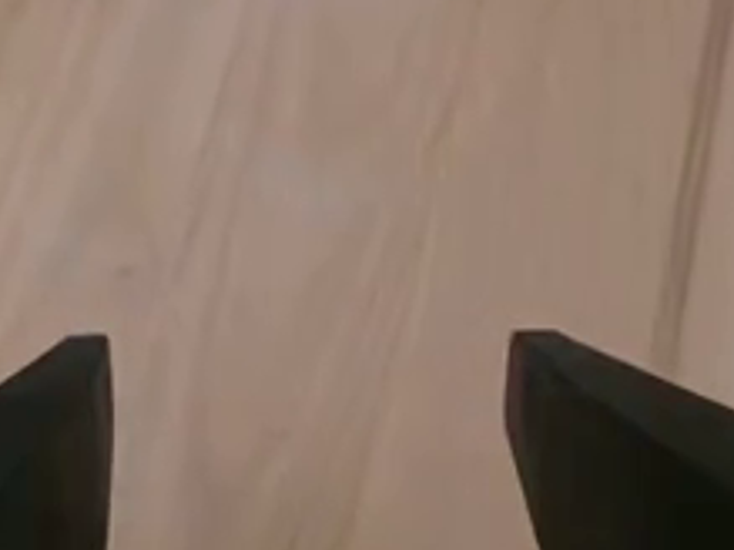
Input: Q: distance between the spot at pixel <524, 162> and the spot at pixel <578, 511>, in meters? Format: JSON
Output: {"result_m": 0.140}
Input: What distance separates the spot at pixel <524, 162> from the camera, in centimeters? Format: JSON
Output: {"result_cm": 22.6}
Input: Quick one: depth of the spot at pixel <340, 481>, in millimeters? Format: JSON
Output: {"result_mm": 205}
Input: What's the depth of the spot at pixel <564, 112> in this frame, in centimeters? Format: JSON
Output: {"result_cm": 23.0}
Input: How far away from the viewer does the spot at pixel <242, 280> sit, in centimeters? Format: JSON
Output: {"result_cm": 21.2}
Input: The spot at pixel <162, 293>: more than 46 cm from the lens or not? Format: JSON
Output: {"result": false}
